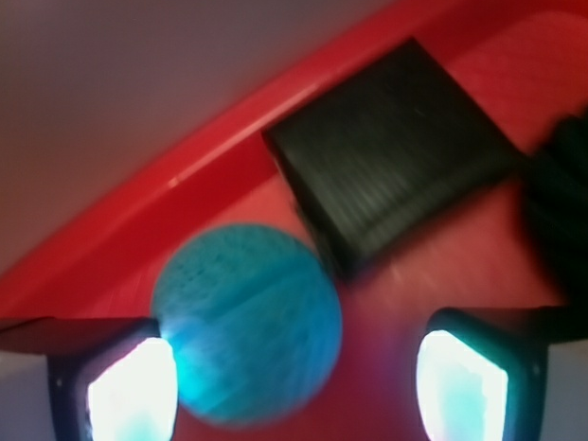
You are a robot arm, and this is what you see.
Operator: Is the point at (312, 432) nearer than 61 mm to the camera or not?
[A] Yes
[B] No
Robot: B
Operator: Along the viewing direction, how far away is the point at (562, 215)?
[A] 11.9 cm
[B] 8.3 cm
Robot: B
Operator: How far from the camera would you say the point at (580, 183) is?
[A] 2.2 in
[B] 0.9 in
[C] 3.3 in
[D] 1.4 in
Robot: C
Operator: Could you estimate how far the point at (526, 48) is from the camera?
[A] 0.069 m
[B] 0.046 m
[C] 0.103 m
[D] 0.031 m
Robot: C
